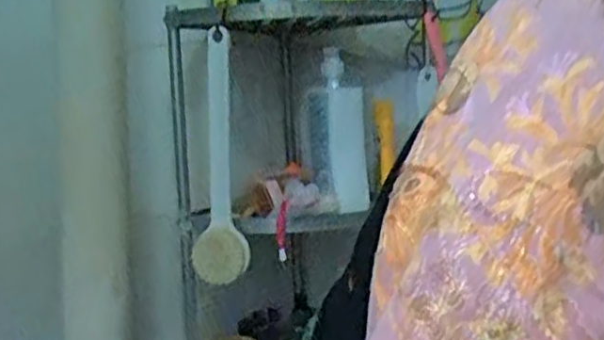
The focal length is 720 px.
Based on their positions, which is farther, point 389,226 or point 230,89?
point 230,89

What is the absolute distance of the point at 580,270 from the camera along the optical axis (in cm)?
19.1

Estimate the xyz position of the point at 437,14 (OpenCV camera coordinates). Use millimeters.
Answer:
(202, -232, 1080)

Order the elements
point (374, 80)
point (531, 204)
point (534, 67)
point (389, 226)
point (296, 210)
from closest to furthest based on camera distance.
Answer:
point (531, 204) < point (534, 67) < point (389, 226) < point (296, 210) < point (374, 80)

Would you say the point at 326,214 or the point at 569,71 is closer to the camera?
the point at 569,71

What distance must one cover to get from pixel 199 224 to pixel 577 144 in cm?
86.5

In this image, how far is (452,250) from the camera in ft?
0.72

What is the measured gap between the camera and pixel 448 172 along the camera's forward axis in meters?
0.23

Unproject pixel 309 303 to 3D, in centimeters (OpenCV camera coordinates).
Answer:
(1.4, 23.2, 124.5)

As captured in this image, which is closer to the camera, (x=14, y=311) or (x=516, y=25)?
(x=516, y=25)

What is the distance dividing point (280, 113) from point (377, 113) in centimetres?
15.8

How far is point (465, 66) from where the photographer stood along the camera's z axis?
10.10 inches

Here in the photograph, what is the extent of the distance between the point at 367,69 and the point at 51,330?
2.278 feet

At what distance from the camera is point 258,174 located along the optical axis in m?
1.16

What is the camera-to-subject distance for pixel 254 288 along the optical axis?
3.849ft

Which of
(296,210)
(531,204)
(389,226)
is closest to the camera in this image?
(531,204)

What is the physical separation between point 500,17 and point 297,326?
40.77 inches

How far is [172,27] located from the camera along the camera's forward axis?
973 mm

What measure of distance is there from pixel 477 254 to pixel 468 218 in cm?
1.3

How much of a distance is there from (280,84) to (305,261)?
12.28 inches

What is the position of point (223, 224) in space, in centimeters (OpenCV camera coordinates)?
(-11.4, 7.9, 103.7)

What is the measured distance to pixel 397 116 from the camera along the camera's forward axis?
116.9cm

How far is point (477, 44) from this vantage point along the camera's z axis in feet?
0.85
